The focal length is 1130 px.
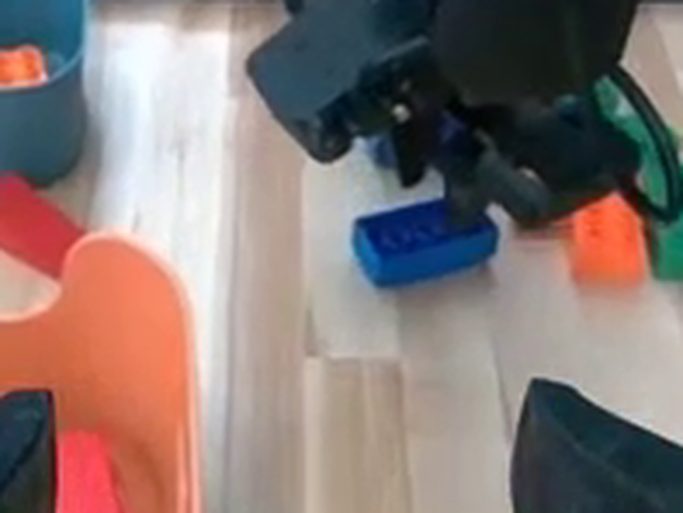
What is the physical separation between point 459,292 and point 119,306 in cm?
20.0

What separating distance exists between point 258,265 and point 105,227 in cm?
8.3

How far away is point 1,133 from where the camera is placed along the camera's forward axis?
0.55 metres

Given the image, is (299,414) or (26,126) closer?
(299,414)

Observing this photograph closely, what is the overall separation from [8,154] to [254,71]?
179mm

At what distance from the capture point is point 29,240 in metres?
0.55

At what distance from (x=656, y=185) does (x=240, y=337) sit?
0.23 m

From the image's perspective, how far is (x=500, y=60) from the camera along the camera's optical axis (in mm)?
366

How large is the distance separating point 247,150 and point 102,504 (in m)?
0.25

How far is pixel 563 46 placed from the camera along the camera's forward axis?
14.36 inches

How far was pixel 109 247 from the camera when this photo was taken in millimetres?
407

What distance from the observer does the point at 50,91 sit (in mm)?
539

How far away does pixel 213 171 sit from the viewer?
61.0 cm

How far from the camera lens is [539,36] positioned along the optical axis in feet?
1.18

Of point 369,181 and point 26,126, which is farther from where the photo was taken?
point 369,181

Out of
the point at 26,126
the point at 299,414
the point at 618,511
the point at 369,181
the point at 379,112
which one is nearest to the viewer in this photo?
the point at 618,511

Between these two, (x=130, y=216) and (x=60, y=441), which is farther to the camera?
(x=130, y=216)

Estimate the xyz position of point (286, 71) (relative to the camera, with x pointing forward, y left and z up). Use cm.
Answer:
(44.2, 2.3, 7.3)

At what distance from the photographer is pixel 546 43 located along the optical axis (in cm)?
36.3

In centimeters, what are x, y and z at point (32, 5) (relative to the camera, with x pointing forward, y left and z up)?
(64.0, 18.2, 14.8)

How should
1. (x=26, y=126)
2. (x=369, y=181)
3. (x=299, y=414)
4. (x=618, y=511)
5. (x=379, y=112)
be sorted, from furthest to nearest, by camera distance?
(x=369, y=181) > (x=26, y=126) > (x=299, y=414) > (x=379, y=112) > (x=618, y=511)

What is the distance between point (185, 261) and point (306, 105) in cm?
16.2

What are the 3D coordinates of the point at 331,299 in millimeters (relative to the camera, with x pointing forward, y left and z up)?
(551, 7, -21)
